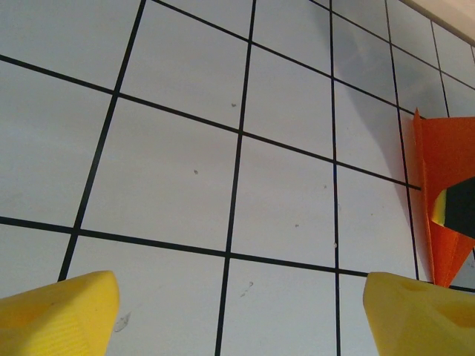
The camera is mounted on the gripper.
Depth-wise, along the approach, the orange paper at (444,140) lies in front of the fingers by 251 millimetres.
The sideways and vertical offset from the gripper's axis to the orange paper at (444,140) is 236 millimetres right and 36 millimetres down.
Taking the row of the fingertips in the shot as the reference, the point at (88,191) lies above it.
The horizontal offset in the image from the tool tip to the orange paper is 236 millimetres right.
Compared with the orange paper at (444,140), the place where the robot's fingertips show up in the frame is lower.
